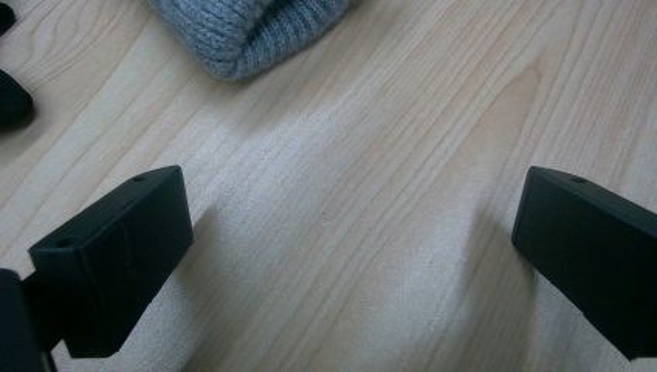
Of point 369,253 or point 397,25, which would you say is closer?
point 369,253

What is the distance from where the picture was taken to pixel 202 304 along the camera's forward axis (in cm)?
8.9

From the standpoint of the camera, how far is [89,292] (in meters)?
0.051

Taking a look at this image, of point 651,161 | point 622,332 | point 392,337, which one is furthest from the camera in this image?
point 651,161

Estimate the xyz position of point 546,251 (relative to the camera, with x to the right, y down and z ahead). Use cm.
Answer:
(5.0, 1.5, 7.7)

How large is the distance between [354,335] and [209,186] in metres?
0.059

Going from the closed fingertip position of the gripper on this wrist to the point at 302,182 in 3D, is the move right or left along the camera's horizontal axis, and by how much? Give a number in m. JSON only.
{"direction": "left", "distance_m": 0.018}

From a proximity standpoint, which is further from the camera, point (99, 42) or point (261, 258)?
point (99, 42)

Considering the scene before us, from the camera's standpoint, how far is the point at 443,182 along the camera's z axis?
10.3cm

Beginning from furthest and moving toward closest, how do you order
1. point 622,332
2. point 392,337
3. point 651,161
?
point 651,161
point 392,337
point 622,332

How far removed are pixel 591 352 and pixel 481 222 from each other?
0.041m

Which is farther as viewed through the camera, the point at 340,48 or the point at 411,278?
the point at 340,48

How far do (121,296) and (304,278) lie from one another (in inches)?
1.79

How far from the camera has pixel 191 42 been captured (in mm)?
101

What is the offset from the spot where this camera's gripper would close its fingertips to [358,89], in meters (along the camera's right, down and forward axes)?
(0.000, -0.035, 0.004)

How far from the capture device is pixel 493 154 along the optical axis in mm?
107

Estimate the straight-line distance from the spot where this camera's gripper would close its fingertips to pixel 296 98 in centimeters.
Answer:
3.8

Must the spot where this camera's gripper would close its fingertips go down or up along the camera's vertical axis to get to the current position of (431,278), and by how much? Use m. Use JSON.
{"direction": "down", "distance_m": 0.023}

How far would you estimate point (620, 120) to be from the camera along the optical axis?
112mm

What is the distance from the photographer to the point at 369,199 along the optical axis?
0.100m

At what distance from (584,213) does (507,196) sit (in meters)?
0.035

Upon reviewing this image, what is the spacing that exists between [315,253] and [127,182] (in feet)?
0.162

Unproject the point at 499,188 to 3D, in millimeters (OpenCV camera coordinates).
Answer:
(52, 1, 102)

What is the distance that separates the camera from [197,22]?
96 millimetres

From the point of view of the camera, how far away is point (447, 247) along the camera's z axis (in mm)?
95

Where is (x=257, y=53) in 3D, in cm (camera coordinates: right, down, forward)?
(-2.3, -4.3, 10.8)

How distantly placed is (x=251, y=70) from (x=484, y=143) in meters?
0.079
